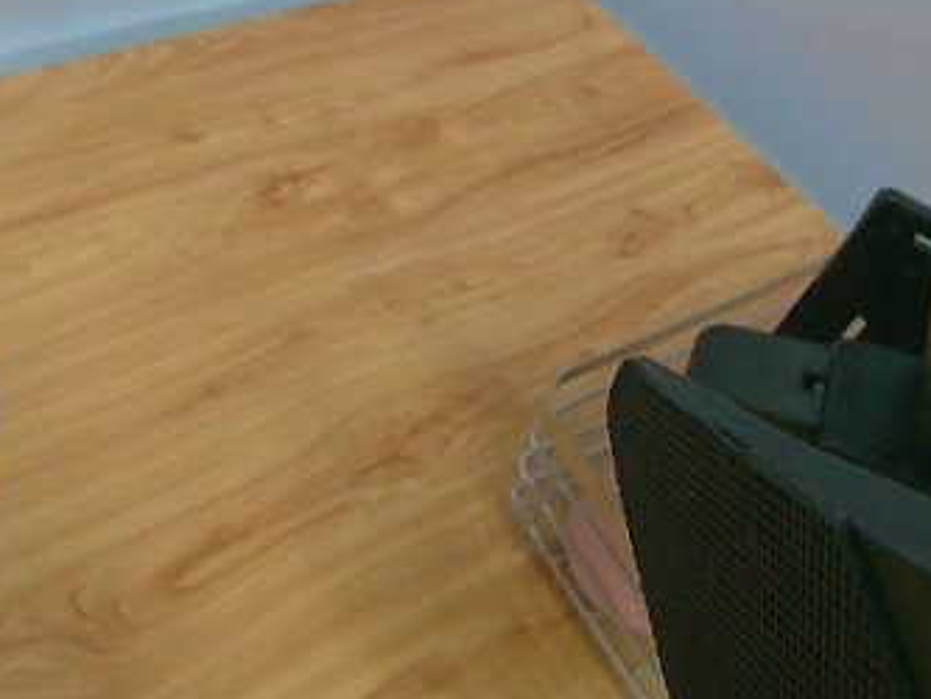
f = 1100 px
Compared with the fingertips, the dish rack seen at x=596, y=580 sits off to the side by 13.5 cm right.
Counting only the direction the gripper points, the dish rack is ahead of the jaw tips by 12.8 cm.
